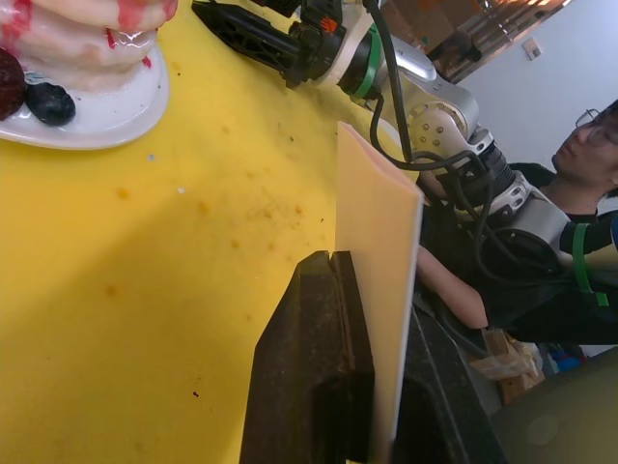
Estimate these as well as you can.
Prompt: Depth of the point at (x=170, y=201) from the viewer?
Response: 14.9 centimeters

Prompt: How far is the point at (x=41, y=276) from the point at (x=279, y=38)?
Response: 21.6 centimeters

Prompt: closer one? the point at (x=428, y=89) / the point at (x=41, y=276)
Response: the point at (x=41, y=276)

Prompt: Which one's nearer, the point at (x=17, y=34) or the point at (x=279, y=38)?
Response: the point at (x=17, y=34)

